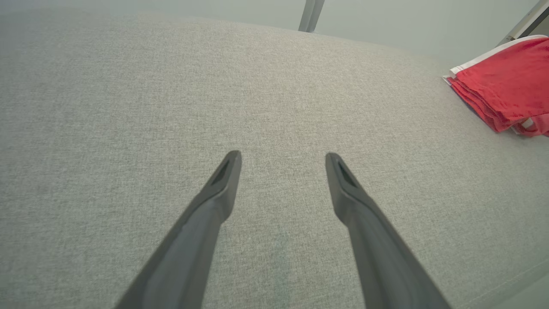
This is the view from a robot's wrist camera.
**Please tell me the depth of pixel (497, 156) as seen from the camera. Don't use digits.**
Two hundred eighty-one millimetres.

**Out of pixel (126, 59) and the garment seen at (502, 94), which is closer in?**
Pixel (126, 59).

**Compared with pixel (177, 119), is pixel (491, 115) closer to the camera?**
No.

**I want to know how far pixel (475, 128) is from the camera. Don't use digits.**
Three hundred six millimetres.

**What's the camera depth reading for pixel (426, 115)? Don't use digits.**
Two hundred eighty-nine millimetres.

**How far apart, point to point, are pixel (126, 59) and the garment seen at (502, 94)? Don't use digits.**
Five hundred fifty millimetres.

